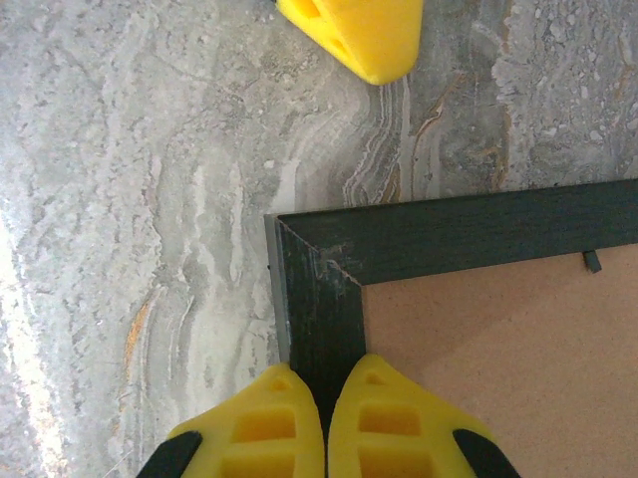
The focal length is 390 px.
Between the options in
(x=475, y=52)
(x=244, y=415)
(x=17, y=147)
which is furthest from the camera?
(x=475, y=52)

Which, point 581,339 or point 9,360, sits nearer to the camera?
point 9,360

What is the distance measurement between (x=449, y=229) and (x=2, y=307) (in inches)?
4.65

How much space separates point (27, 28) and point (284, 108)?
0.07m

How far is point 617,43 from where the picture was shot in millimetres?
135

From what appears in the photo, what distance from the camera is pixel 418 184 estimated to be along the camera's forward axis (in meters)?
0.12

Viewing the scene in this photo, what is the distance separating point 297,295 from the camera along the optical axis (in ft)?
0.32

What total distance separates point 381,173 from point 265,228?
39 mm

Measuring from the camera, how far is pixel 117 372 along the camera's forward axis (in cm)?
10.5

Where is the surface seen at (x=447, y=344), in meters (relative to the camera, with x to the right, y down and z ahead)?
(0.038, 0.032, 0.117)

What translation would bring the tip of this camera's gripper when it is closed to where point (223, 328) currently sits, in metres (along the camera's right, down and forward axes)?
(-0.029, -0.010, 0.018)

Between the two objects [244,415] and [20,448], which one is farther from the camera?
[20,448]

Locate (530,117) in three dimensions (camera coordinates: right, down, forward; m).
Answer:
(0.071, -0.041, 0.129)

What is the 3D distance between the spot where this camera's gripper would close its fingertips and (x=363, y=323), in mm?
19

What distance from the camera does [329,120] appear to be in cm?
11.4

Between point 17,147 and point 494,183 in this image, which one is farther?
point 494,183

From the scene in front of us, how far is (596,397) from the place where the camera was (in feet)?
0.45

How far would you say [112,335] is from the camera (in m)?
0.10

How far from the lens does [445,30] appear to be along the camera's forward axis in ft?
0.40

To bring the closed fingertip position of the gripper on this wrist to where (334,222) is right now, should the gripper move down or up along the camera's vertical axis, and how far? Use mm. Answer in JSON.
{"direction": "up", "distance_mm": 40}

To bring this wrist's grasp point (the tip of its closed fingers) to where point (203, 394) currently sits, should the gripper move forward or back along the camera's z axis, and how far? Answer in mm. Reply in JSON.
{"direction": "forward", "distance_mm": 18}

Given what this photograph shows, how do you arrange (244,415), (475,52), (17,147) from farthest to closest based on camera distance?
(475,52), (17,147), (244,415)

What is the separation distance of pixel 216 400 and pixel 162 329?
0.03 metres

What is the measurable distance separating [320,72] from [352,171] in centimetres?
3.0

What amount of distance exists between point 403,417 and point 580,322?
0.10 meters

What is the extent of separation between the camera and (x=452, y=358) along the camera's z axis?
118 mm

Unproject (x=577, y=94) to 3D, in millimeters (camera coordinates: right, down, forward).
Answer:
(89, -50, 133)
